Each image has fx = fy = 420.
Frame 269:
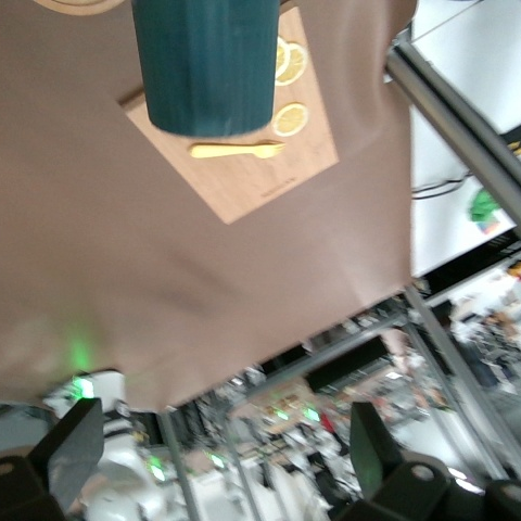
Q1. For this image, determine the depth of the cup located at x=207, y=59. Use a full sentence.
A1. The z-distance from the camera to the cup located at x=207, y=59 is 19.9 centimetres.

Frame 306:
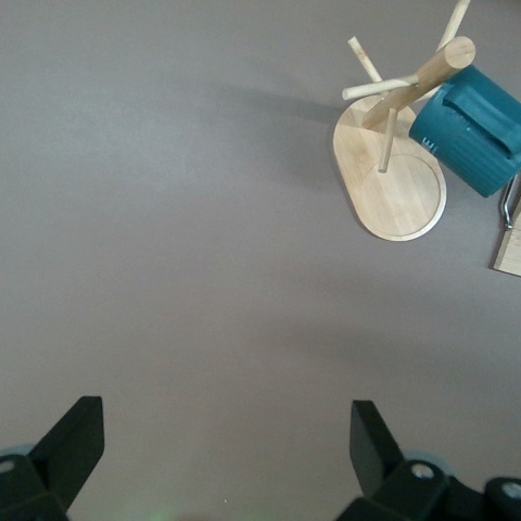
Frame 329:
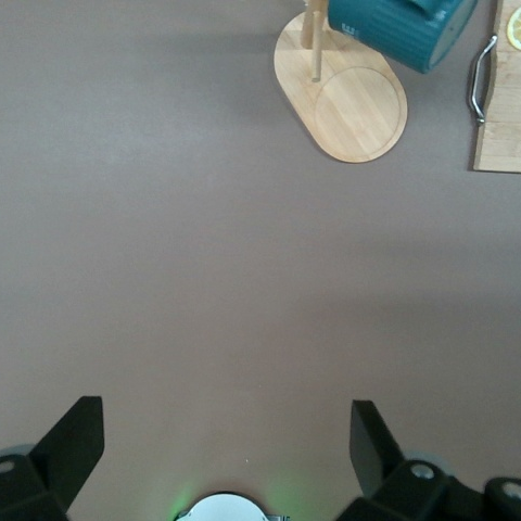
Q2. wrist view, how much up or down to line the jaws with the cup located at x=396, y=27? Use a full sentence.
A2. From the hand camera's perspective, the cup located at x=396, y=27 is offset from the gripper centerline by 23.4 centimetres up.

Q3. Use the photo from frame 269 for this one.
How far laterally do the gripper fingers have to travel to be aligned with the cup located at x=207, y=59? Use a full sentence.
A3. Laterally, the cup located at x=207, y=59 lies away from the gripper tips by 1.2 centimetres to the left.

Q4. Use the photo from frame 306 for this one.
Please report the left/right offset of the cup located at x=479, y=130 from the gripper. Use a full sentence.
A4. Seen from the wrist camera, the cup located at x=479, y=130 is offset from the fingertips by 20.3 centimetres to the right.

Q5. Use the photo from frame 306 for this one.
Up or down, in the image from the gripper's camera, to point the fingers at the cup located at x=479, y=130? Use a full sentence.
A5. In image space, the end effector points at the cup located at x=479, y=130 after moving up.

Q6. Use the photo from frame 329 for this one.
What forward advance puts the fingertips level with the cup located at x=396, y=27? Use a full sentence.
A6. The along-axis distance from the fingertips to the cup located at x=396, y=27 works out to 18.7 centimetres.

